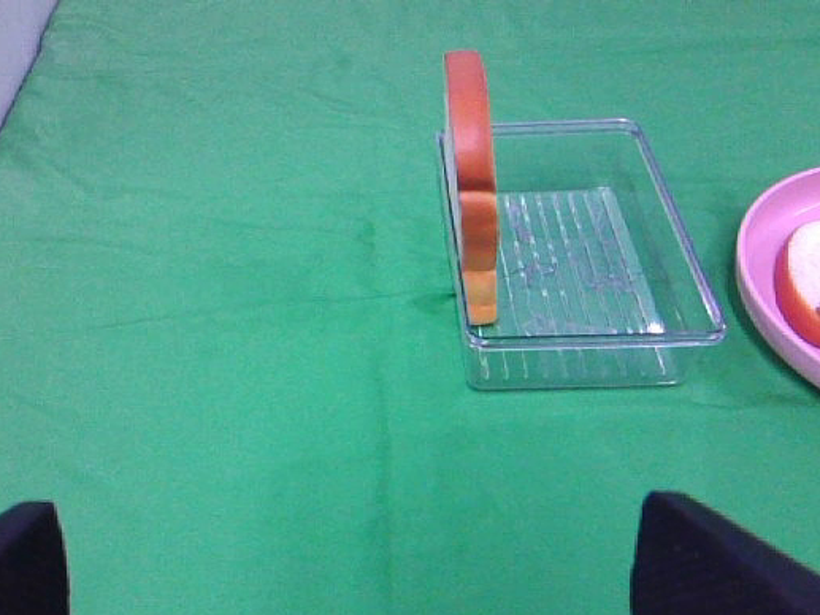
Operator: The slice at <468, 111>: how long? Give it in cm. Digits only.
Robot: 15.2
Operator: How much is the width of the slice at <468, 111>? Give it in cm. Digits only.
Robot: 2.3
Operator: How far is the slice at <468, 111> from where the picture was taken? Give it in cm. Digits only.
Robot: 39.8
